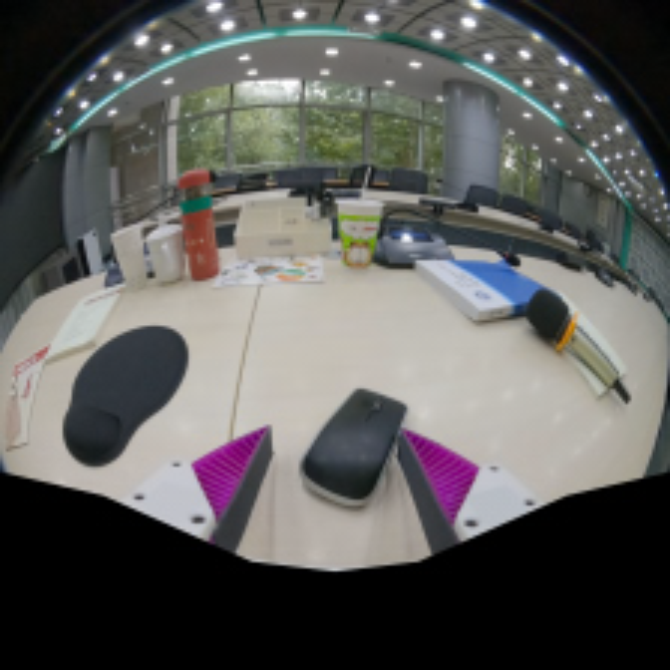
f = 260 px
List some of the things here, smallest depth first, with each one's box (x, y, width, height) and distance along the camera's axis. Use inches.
- red bottle: [179, 170, 39, 111]; 14.6 in
- white paper cup: [111, 224, 36, 66]; 15.1 in
- blue and white box: [416, 260, 125, 63]; 15.7 in
- white mug: [147, 224, 38, 60]; 16.0 in
- white paper cup: [338, 197, 45, 72]; 16.9 in
- colorful paper sheet: [212, 254, 111, 33]; 19.8 in
- gray electronic device: [374, 224, 81, 45]; 21.0 in
- beige box: [233, 197, 99, 63]; 22.1 in

